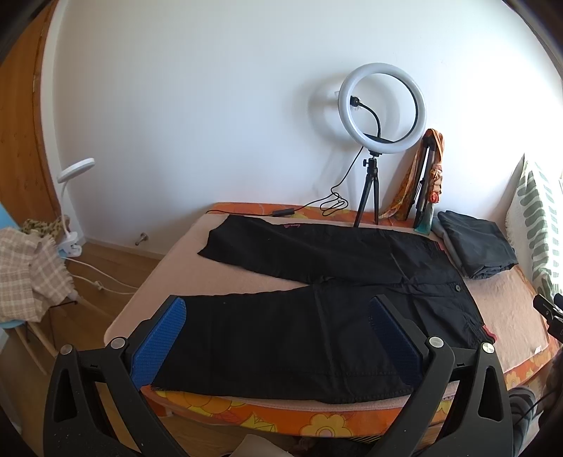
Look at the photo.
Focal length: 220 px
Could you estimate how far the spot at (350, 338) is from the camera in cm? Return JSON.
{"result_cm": 30.3}

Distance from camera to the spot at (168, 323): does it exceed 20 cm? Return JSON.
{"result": false}

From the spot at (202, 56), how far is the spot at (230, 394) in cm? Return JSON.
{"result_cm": 82.8}

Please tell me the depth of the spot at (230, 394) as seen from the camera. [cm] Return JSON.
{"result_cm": 23.0}

